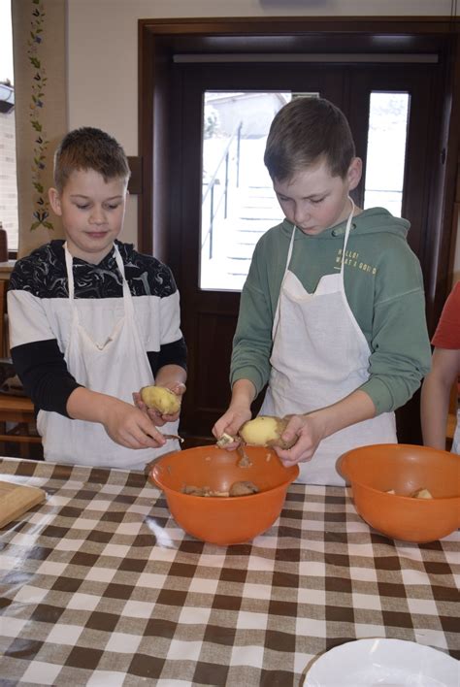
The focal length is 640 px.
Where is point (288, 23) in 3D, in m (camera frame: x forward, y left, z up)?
(2.90, -0.27, 1.46)

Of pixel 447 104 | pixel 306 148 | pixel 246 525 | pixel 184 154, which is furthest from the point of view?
pixel 184 154

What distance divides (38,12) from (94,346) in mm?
2270

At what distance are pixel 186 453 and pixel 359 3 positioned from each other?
8.05 ft

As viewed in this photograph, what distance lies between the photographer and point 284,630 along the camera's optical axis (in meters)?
0.89

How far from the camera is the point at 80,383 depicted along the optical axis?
1631mm

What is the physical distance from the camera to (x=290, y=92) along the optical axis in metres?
3.40

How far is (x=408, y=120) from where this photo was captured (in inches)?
131

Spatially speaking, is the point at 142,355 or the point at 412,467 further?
the point at 142,355

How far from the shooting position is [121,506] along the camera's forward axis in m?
1.25

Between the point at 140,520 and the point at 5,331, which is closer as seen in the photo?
the point at 140,520

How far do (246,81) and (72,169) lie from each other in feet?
7.21

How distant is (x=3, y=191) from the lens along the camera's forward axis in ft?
12.9

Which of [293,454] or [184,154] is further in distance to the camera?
[184,154]

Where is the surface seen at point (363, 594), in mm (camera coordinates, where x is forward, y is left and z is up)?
(978, -205, -385)

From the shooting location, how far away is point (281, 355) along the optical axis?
5.16 feet

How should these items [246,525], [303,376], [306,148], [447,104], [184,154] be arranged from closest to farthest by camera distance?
[246,525]
[306,148]
[303,376]
[447,104]
[184,154]

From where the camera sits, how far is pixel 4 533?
1135 mm

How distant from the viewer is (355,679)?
771mm

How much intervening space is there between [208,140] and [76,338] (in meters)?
2.29

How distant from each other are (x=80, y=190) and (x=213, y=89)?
7.29 ft

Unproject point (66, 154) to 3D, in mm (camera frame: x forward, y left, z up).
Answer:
(1525, 392, 452)

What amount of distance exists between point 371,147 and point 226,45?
915mm
